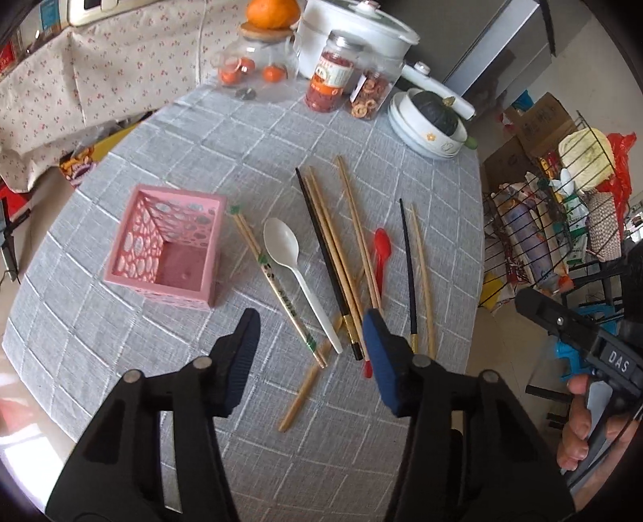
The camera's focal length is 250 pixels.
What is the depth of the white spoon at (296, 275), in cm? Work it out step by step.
Real size ≈ 15.2 cm
Opposite edges: (268, 218), (331, 344)
Apparent size = √((331 - 268)² + (344 - 218)²) = 141 px
Depth = focal length × real size / apparent size = 250 × 15.2 / 141 = 27.0 cm
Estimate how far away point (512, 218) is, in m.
0.460
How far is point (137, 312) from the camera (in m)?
0.201
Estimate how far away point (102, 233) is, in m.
0.211
